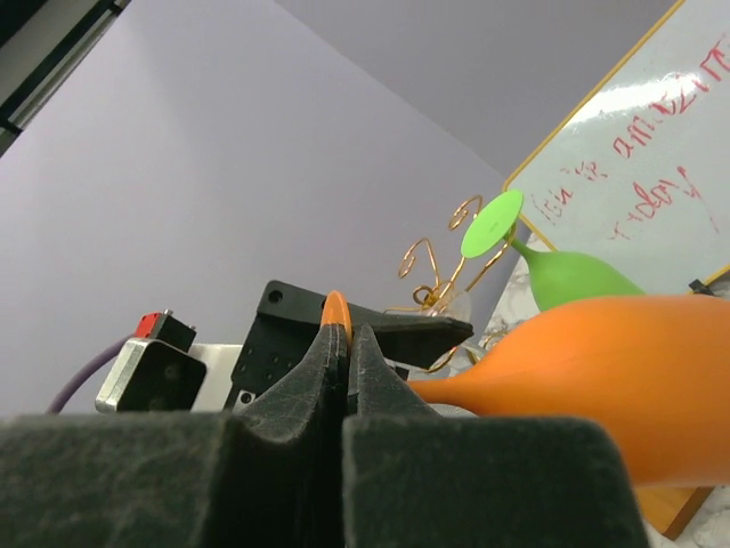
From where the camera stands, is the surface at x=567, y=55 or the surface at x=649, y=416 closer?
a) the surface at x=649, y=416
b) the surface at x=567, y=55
a) the surface at x=649, y=416
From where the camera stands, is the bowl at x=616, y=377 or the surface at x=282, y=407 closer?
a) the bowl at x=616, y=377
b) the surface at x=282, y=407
b) the surface at x=282, y=407
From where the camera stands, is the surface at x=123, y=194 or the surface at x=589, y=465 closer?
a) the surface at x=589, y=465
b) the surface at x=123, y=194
a) the surface at x=589, y=465
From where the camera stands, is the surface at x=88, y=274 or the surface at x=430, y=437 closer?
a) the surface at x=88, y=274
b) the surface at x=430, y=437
b) the surface at x=430, y=437
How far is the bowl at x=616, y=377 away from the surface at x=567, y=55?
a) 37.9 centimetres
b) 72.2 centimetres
b) 72.2 centimetres
